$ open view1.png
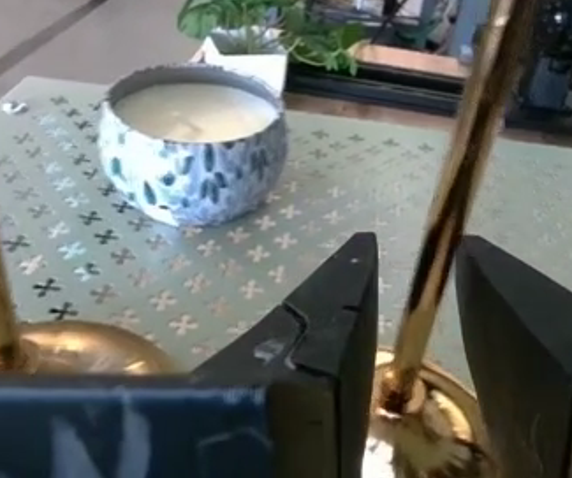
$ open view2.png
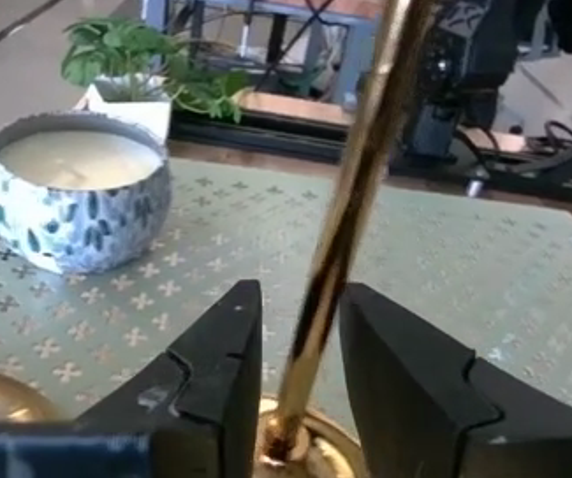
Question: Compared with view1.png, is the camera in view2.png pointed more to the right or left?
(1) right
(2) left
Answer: 1

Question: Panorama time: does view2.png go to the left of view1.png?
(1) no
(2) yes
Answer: 1

